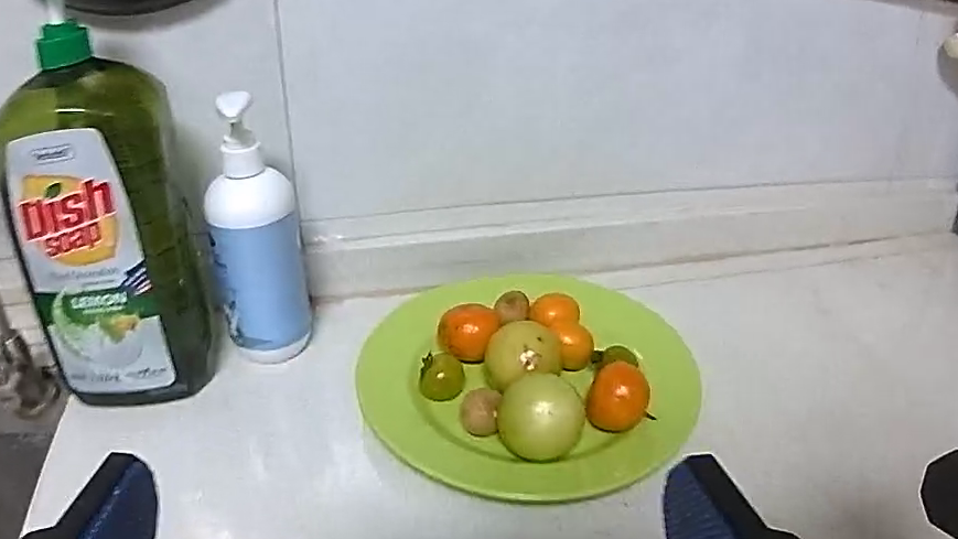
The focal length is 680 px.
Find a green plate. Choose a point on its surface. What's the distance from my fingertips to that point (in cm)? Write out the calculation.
Where the fingertips would meet: at (408, 450), depth: about 13.1 cm
Green plate: at (420, 433), depth: about 38.3 cm
Ahead = object depth - fingertip depth = 38.3 - 13.1 = 25.2 cm
Right of the fingertips: about 0.7 cm
Down from the fingertips: about 5.7 cm
Straight-line distance = sqrt(ahead^2 + right^2 + down^2) = sqrt(25.2^2 + 0.7^2 + 5.7^2) = 25.8 cm
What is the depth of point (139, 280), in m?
0.38
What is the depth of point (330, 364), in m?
0.47
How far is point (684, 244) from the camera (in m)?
0.55
